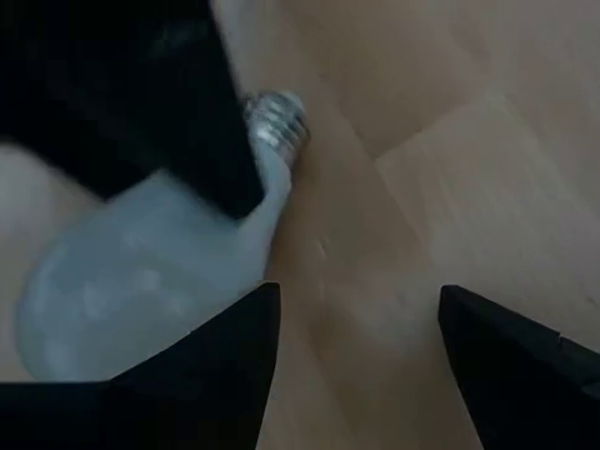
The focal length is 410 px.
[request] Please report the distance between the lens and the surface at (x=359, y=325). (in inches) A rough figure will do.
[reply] It's 5 in away.
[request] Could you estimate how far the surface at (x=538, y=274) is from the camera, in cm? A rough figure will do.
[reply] Close to 10 cm.
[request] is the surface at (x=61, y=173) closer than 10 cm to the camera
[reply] no
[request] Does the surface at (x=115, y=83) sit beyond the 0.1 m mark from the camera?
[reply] no
